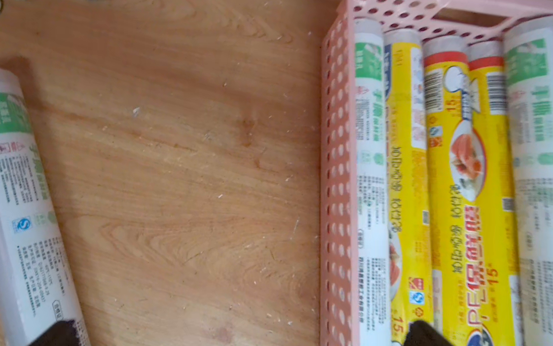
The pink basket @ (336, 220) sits 28cm from the camera.
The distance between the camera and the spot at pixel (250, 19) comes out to 33cm.
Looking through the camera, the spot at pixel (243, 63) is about 32cm away.
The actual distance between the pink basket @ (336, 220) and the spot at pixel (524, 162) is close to 17cm.
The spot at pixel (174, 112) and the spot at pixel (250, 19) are 12cm apart.
